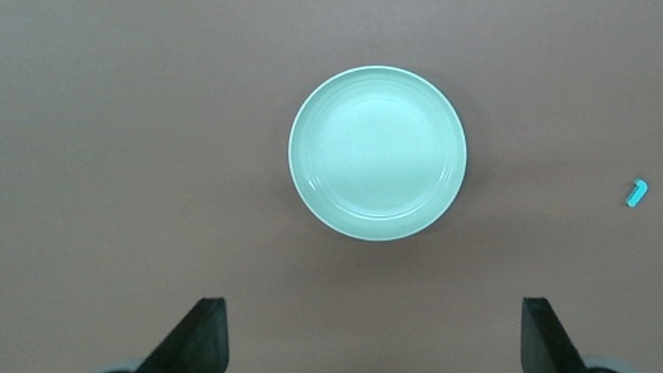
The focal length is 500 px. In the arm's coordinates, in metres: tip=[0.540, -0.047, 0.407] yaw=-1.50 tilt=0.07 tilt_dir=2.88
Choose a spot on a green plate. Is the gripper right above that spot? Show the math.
Green plate: pixel (379, 140)
Where the gripper would land: (405, 121)
Gap right in the picture ≈ -0.031 m
Gap up in the picture ≈ -0.022 m
Picture right, in the arm's axes = (cos(yaw), sin(yaw)) = (cos(-1.50), sin(-1.50)) = (0.071, -0.997)
Picture up, in the arm's axes = (-sin(yaw), cos(yaw)) = (0.997, 0.071)
Move = gap right · picture right + gap up · picture up = -0.031 · (0.071, -0.997) + (-0.022) · (0.997, 0.071) = (-0.024, 0.029) m
Target = tip + move = (0.540, -0.047) + (-0.024, 0.029) = (0.516, -0.018) m
Length of the move = √((-0.024)² + 0.029²) = 0.038 m
Lined up (within 0.02 m)? 0.038 ≥ 0.02, so no
